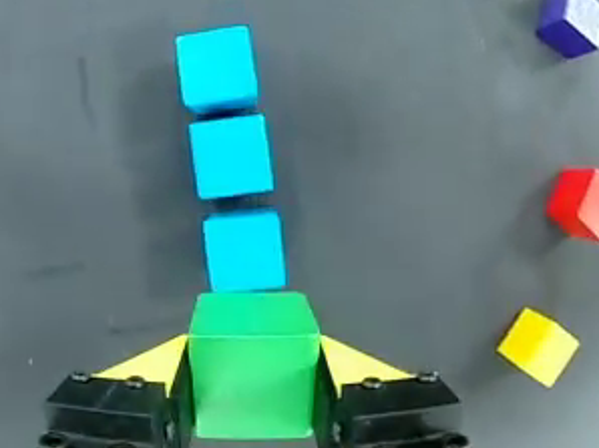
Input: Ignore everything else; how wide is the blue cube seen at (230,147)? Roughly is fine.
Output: A gripper closing on the blue cube seen at (230,147) needs an opening of about 0.03 meters.
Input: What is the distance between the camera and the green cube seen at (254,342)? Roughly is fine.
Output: The green cube seen at (254,342) is at a depth of 0.09 meters.
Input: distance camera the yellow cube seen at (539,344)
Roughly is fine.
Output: The yellow cube seen at (539,344) lies at roughly 0.17 meters from the camera.
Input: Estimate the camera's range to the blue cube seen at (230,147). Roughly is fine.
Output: The distance from the camera to the blue cube seen at (230,147) comes out to 0.17 meters.
